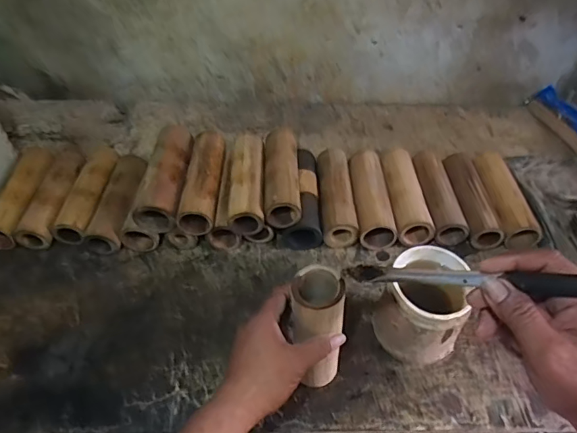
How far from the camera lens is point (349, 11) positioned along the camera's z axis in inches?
33.82

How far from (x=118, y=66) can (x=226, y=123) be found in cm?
24.7

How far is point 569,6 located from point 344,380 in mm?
800

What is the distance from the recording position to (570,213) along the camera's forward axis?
2.402 feet

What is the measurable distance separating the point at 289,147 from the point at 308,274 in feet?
1.028

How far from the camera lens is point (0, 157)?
0.711 m

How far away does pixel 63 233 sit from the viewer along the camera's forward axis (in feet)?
2.255

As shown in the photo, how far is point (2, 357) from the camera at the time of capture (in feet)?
1.911

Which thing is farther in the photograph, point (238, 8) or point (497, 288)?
point (238, 8)

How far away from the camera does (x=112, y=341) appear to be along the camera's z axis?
1.952 feet

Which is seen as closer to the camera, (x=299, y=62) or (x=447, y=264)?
(x=447, y=264)

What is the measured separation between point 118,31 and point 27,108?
0.863 feet

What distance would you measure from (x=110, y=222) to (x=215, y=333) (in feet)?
0.764

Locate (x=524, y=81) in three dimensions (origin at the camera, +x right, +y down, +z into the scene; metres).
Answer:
(0.504, -0.287, 0.972)

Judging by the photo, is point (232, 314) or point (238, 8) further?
point (238, 8)

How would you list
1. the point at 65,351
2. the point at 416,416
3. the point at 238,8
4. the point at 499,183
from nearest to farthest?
1. the point at 416,416
2. the point at 65,351
3. the point at 499,183
4. the point at 238,8

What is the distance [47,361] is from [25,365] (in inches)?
1.08

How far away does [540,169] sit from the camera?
0.837m

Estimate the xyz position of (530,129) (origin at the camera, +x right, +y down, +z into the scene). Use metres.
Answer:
(0.493, -0.176, 0.928)

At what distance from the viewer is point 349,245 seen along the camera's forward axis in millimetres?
695

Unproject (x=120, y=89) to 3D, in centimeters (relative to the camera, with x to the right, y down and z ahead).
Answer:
(-35.5, -26.9, 96.2)

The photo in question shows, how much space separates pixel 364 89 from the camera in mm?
981

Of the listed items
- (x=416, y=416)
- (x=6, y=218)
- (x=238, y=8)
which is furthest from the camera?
(x=238, y=8)
